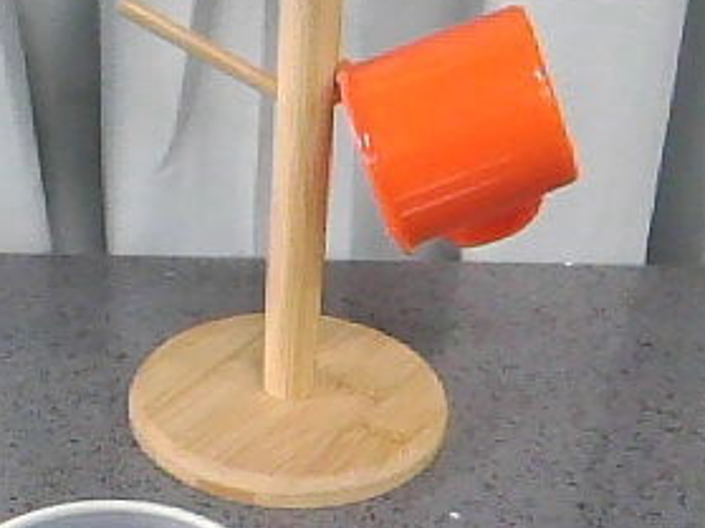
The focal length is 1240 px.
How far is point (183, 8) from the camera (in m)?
0.566
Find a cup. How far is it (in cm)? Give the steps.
Position in the image: (456, 117)
Opposite edges: (368, 170), (557, 105)
Span in pixels = √((557 − 368)² + (170 − 105)²) = 200 px
Real span ≈ 6.7 cm
Distance from the camera = focal length × real span ÷ span in pixels = 1240 × 6.7 ÷ 200 = 41.5 cm
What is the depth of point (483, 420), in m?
0.520
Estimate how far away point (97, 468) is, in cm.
48.4
